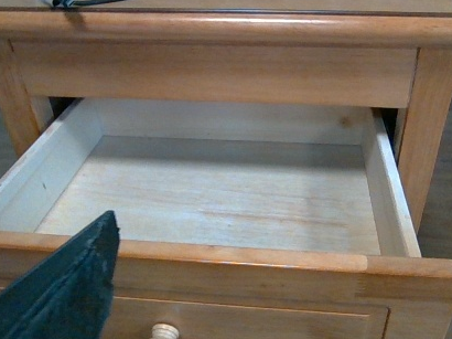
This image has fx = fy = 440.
Robot, how far forward along the approach axis is the drawer at pixel (221, 197) from your fingertips, in inches?
Answer: It's 11.2 inches.
With respect to the gripper, is the drawer at pixel (221, 197) located on the left or on the right?
Answer: Left, that's it.
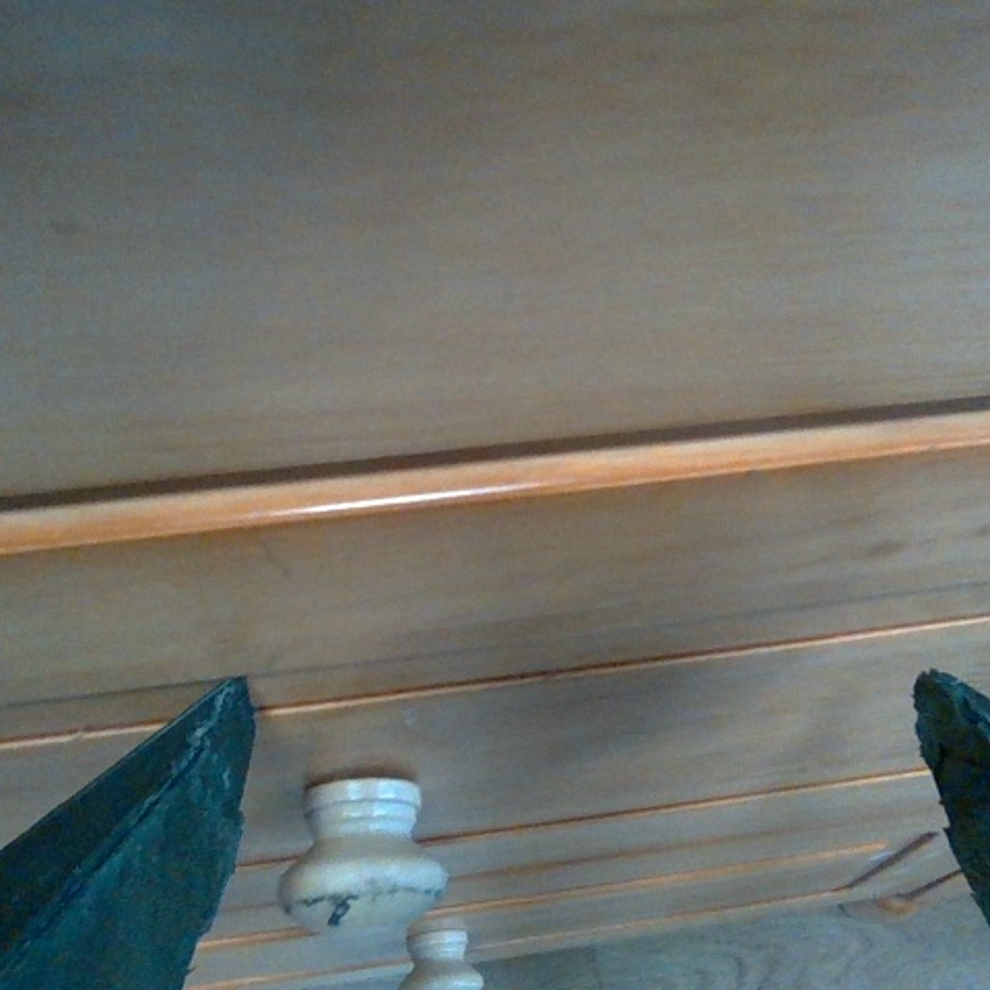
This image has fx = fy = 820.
With respect to the gripper, is the knob at pixel (359, 850) located on the left or on the right?
Answer: Left, that's it.
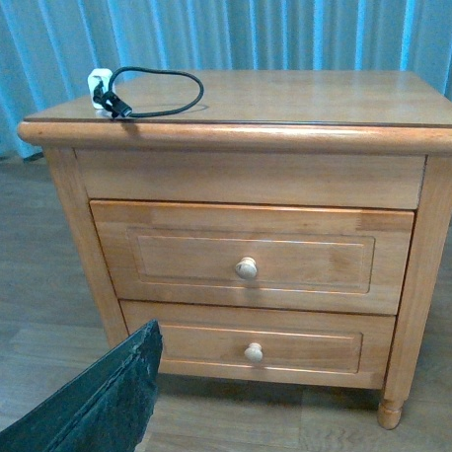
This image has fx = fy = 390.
With respect to the gripper, is the drawer at pixel (185, 258) located on the left or on the right?
Answer: Left, that's it.
